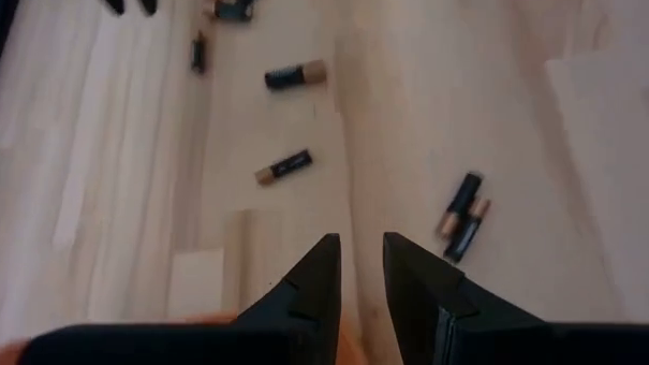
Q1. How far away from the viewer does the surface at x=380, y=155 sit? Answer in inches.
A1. about 9.5 in

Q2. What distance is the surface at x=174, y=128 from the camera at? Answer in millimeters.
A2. about 295 mm

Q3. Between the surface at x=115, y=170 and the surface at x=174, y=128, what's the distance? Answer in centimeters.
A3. about 6.3 cm

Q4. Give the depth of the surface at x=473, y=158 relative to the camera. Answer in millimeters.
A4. about 223 mm

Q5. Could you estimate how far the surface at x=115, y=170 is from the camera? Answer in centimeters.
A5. about 29.7 cm

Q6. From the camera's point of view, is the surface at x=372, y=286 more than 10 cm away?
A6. yep

